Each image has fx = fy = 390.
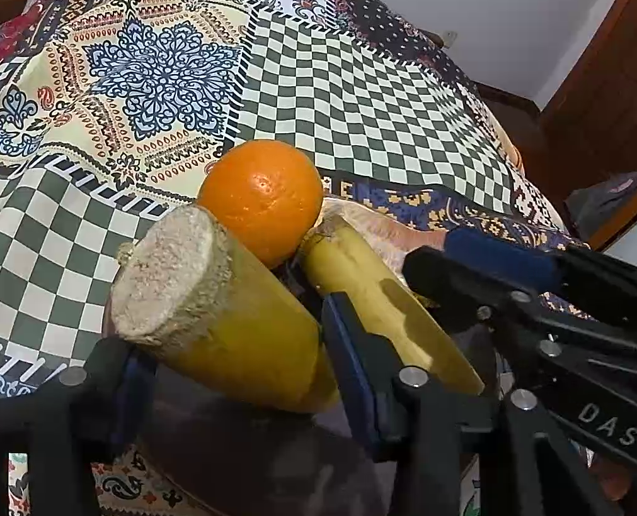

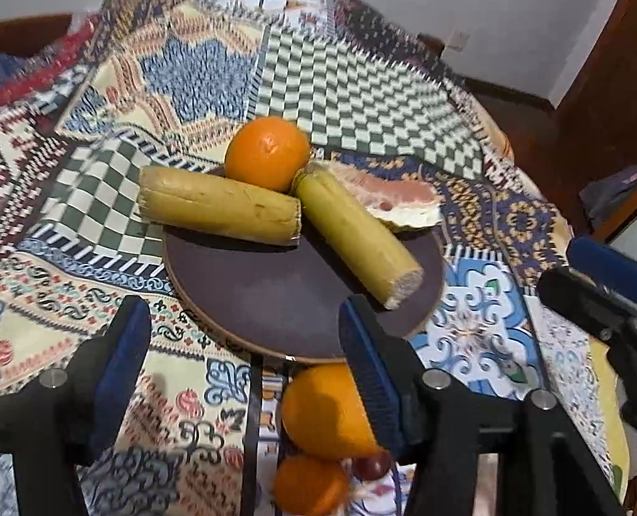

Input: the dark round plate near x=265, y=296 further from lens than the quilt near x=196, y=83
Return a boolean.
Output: False
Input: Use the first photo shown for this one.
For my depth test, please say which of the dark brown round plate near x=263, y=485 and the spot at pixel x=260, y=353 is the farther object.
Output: The dark brown round plate near x=263, y=485.
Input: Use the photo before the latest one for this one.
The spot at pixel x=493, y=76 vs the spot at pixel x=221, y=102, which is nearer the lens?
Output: The spot at pixel x=221, y=102.
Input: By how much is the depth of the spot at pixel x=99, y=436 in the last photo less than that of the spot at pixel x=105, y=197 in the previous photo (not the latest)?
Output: 4.7 inches.
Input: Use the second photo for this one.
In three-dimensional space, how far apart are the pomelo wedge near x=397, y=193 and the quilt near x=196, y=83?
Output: 9.0 inches.
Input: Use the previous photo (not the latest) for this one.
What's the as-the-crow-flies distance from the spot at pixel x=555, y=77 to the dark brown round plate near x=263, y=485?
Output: 94.0 inches.
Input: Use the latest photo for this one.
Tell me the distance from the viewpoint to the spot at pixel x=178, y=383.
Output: 7.6 inches.
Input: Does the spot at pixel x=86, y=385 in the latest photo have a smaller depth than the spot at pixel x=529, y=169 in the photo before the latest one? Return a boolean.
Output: True
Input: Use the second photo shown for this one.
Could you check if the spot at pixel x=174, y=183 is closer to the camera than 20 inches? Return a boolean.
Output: True
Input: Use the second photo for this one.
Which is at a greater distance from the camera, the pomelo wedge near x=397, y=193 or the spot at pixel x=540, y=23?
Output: The spot at pixel x=540, y=23.
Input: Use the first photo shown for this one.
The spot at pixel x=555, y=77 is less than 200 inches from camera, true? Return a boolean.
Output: True
